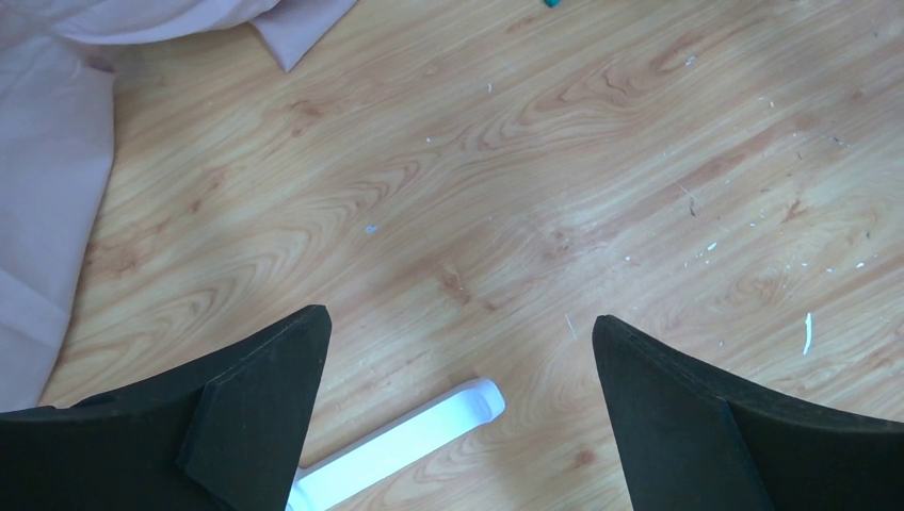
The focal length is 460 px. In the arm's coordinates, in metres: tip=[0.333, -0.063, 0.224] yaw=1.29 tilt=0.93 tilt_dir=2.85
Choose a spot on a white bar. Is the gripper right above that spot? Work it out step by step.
White bar: pixel (469, 405)
Spot straight below the gripper: (454, 299)
Offset right in the image ≈ 0.013 m
Offset up in the image ≈ -0.076 m
Image right, in the arm's axes = (cos(yaw), sin(yaw)) = (cos(1.29), sin(1.29)) = (0.277, 0.961)
Image up, in the arm's axes = (-sin(yaw), cos(yaw)) = (-0.961, 0.277)
Move = offset right × image right + offset up × image up = 0.013 × (0.277, 0.961) + (-0.076) × (-0.961, 0.277) = (0.077, -0.009) m
Goal = tip + move = (0.333, -0.063) + (0.077, -0.009) = (0.410, -0.072) m
Length of the move = √(0.077² + (-0.009)²) = 0.078 m
Lined up (within 0.02 m)? 0.078 ≥ 0.02, so no
